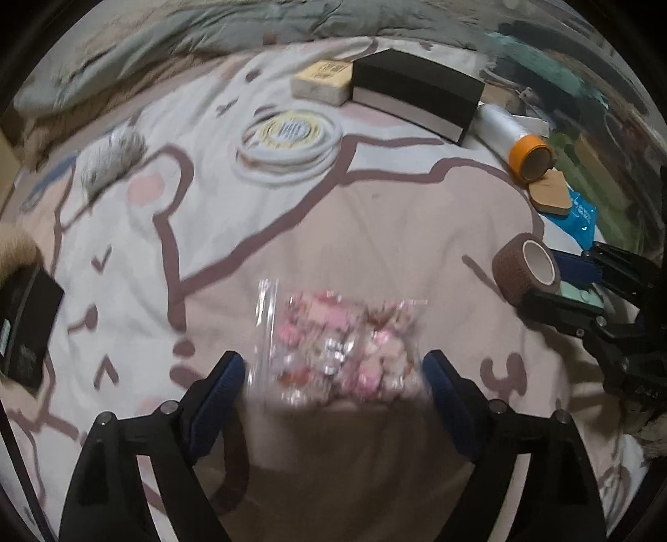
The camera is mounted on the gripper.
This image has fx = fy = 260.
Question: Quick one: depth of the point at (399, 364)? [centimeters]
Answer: 10.9

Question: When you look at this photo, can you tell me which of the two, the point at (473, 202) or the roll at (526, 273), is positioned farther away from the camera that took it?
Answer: point at (473, 202)

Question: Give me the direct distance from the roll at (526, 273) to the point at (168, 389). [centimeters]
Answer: 19.6

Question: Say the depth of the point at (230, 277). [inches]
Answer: 5.1

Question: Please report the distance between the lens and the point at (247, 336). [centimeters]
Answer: 11.7

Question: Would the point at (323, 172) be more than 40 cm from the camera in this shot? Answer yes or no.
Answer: No

